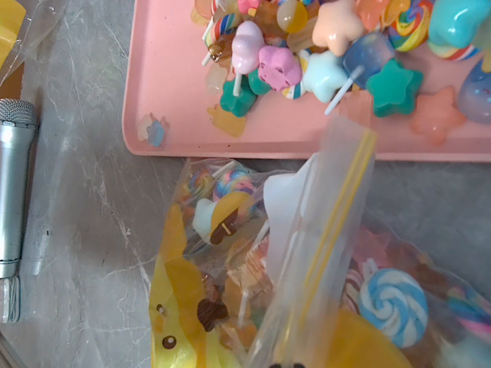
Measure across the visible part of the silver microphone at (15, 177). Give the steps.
Physical size ≈ 23.0 cm
Edge pixels: (14, 275), (16, 100)
Apparent size = √((16 − 14)² + (275 − 100)²) = 175 px
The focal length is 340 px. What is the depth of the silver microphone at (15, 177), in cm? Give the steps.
Distance from the camera = focal length × physical size ÷ apparent size = 340 × 23.0 ÷ 175 = 44.7 cm
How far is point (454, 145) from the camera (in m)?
0.14
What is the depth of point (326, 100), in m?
0.17
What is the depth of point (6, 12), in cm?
41.7
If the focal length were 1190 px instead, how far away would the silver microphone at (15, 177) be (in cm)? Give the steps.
Distance from the camera = focal length × physical size ÷ apparent size = 1190 × 23.0 ÷ 175 = 156.4 cm
